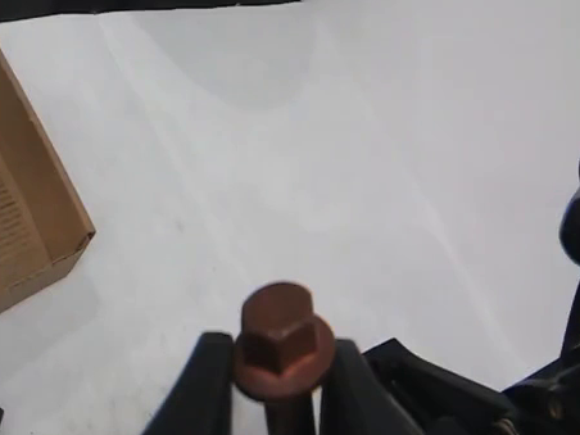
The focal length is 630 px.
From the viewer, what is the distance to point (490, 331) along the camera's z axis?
61.5cm

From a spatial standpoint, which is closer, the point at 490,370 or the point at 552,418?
the point at 552,418

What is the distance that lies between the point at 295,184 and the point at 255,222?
0.072 m

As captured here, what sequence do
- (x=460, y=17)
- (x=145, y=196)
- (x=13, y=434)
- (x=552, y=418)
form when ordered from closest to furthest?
(x=552, y=418) → (x=13, y=434) → (x=145, y=196) → (x=460, y=17)

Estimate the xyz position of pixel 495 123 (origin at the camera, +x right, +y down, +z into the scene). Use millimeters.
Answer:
(201, -92, 626)

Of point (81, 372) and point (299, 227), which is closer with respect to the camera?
point (81, 372)

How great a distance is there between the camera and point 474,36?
0.623 meters

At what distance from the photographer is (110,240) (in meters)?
0.408

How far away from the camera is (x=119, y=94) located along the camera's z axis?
48.1 centimetres

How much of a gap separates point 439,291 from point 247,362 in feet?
1.695

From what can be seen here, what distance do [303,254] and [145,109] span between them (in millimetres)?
170

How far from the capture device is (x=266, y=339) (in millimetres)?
98

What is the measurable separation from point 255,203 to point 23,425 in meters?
0.246

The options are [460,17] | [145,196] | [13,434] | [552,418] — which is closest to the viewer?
[552,418]

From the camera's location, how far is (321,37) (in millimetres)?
728

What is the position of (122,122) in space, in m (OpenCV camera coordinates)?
(-0.125, -0.071, 0.467)

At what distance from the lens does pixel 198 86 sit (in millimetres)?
543

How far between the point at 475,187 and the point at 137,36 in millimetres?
358

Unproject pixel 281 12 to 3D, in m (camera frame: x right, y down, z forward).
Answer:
(-0.009, -0.229, 0.700)

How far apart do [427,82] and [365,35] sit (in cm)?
9.2

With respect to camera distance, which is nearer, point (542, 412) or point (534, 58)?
point (542, 412)

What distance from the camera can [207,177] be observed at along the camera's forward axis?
49.2 cm

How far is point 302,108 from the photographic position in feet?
2.039
